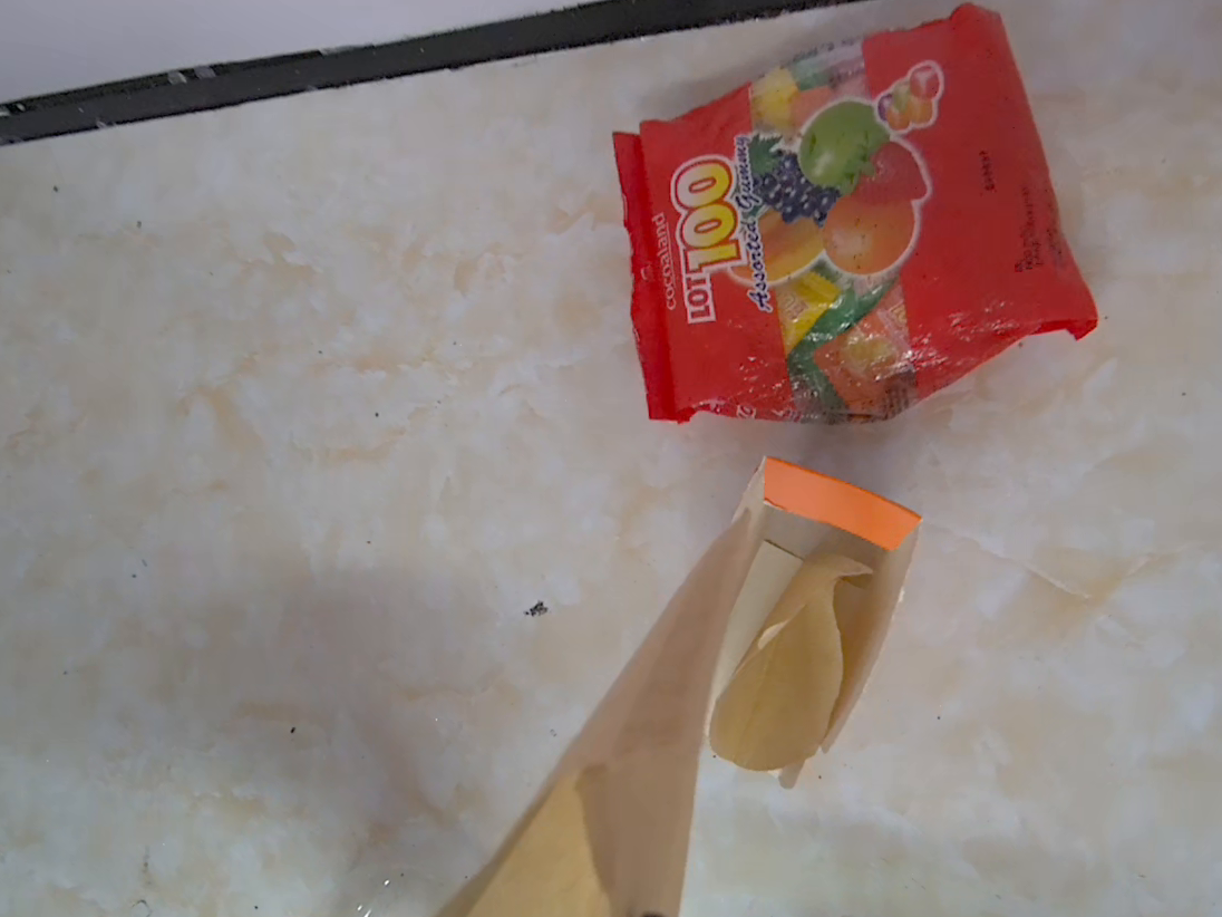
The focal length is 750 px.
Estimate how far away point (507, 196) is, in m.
0.421
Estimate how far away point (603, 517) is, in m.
0.386
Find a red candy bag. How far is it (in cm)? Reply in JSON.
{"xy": [847, 240], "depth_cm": 30.6}
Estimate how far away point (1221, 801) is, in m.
0.297
